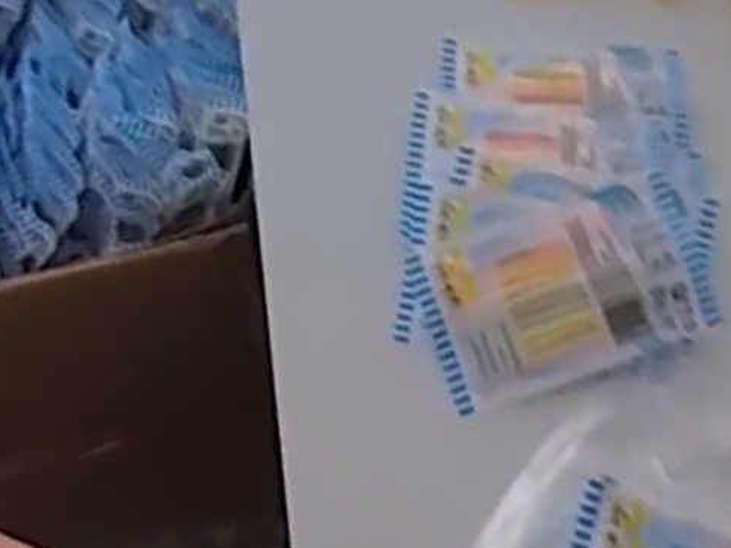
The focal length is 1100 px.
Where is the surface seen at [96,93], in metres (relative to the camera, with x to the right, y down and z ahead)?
(-0.140, -0.094, 0.566)

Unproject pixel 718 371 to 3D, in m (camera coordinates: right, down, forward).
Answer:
(0.132, 0.036, 0.421)

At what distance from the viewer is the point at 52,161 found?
0.560 m

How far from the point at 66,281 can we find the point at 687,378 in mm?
296

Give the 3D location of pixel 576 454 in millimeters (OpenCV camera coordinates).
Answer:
(75, 64, 402)

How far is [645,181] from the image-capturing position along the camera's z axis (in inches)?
16.55

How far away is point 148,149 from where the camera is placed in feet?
1.809

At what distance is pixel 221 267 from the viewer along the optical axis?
1.796 feet

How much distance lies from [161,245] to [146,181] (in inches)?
1.29

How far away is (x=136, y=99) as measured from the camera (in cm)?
56.0

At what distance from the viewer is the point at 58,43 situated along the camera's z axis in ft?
1.960

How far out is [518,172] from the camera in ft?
1.442

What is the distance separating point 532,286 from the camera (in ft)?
1.378

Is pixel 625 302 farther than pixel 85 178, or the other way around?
pixel 85 178

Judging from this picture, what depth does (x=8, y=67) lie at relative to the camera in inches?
23.57

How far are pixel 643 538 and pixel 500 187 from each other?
140 mm

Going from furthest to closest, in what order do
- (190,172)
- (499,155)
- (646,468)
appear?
1. (190,172)
2. (499,155)
3. (646,468)

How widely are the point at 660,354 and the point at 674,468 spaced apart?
4.3 cm

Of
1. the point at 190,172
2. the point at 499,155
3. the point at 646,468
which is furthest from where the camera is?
the point at 190,172

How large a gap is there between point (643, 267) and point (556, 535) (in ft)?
0.339

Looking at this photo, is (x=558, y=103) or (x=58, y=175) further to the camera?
(x=58, y=175)

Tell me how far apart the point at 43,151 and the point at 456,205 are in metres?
0.241

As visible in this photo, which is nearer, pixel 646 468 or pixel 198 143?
pixel 646 468
